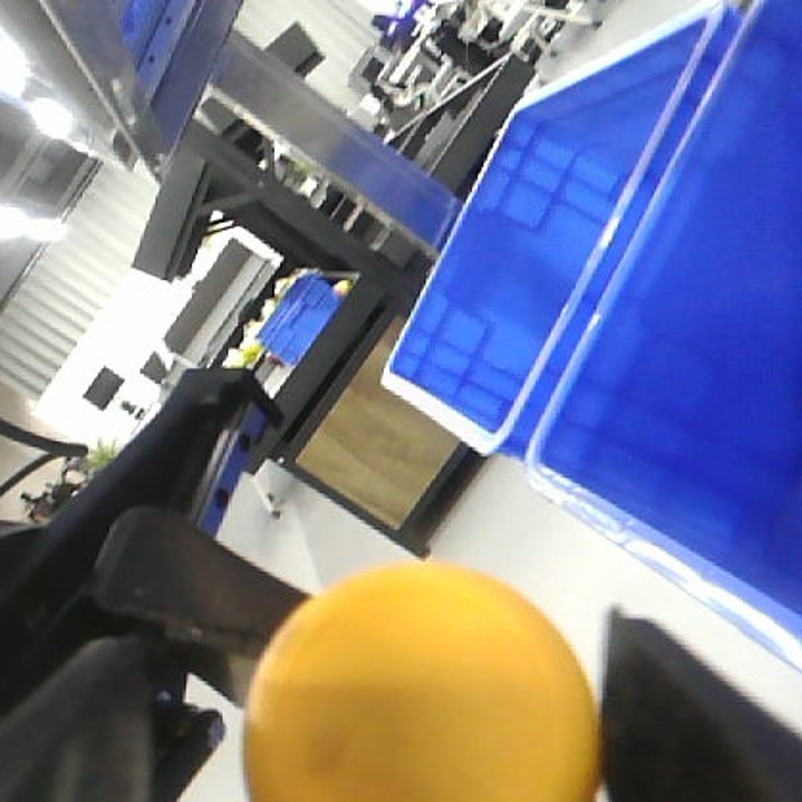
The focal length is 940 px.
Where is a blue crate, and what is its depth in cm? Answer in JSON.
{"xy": [574, 171], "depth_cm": 97.4}
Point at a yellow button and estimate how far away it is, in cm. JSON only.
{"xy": [421, 739], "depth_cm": 10.0}
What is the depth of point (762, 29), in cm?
53.2
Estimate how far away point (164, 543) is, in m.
0.171
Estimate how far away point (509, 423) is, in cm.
61.2
